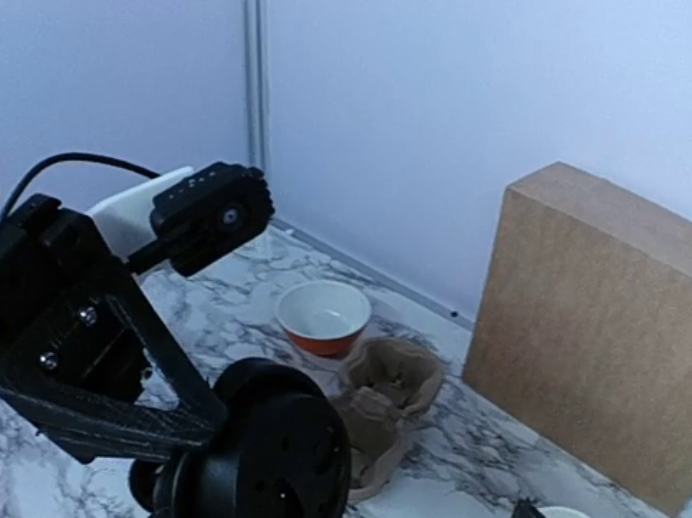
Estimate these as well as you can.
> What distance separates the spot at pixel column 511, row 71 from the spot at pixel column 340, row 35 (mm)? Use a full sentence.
distance from the spot at pixel column 511, row 71 to the spot at pixel column 340, row 35 is roughly 273 mm
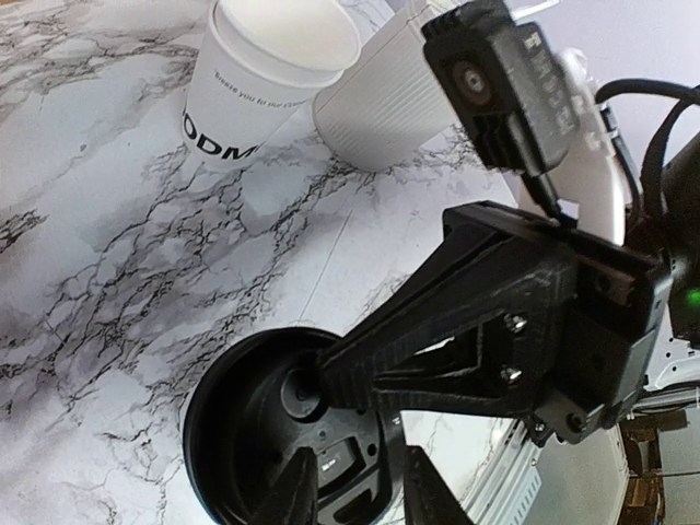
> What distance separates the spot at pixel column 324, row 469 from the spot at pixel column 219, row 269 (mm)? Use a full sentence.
distance from the spot at pixel column 324, row 469 to the spot at pixel column 219, row 269 is roughly 161 mm
